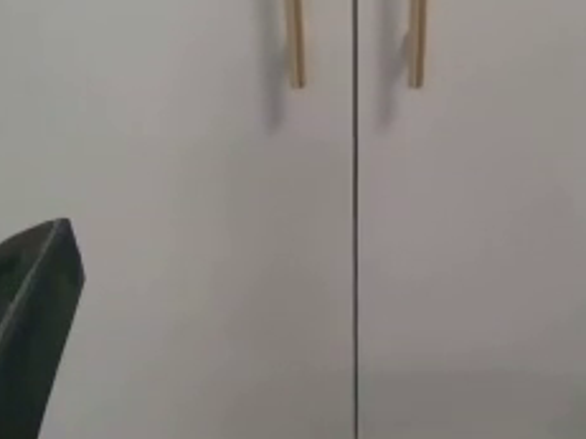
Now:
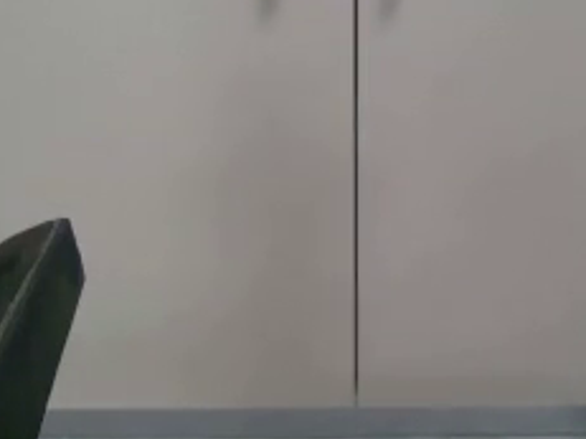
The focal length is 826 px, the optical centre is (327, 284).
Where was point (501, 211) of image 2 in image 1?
[490, 290]
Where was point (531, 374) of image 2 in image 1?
[521, 430]
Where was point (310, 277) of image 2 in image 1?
[313, 347]
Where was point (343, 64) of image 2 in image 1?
[344, 164]
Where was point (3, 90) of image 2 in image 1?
[30, 186]
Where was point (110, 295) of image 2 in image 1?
[126, 362]
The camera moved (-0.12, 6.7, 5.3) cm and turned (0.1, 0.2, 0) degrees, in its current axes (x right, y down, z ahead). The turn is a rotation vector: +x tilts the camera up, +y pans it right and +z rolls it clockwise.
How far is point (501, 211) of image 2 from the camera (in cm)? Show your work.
In image 1: (490, 290)
Lens distortion: small
With the camera's turn undone = (490, 290) rotated by (-0.1, -0.2, 0) degrees = (487, 291)
Parallax in y = 291 - 211 = 80 px
Pixels from centre = 291 - 284 = 7 px
Depth = (focal length * move down - pixels from centre * move ahead) / parallax = (826 * 6.7 - 7 * 5.3) / 80 = (5534.2 - 37.1) / 80 = 5497.1 / 80 = 68.7 cm
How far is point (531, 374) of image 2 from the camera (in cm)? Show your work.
In image 1: (521, 430)
Lens distortion: small
With the camera's turn undone = (521, 430) rotated by (-0.1, -0.2, 0) degrees = (518, 431)
Parallax in y = 431 - 374 = 57 px
Pixels from centre = 431 - 284 = 147 px
Depth = (focal length * move down - pixels from centre * move ahead) / parallax = (826 * 6.7 - 147 * 5.3) / 57 = (5534.2 - 779.1) / 57 = 4755.1 / 57 = 83.4 cm
